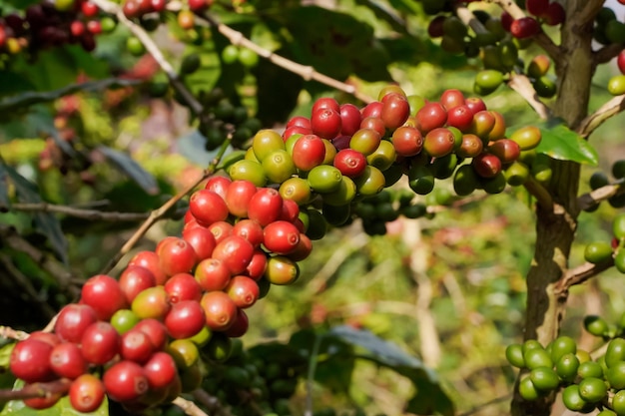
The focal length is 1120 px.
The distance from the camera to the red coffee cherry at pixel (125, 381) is 0.338 m.
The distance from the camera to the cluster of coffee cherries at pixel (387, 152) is 0.421 m.
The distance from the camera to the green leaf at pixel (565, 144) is 0.487 m.
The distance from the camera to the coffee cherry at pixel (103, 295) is 0.356 m.
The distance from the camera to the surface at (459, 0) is 0.573 m.
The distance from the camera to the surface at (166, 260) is 0.375 m.
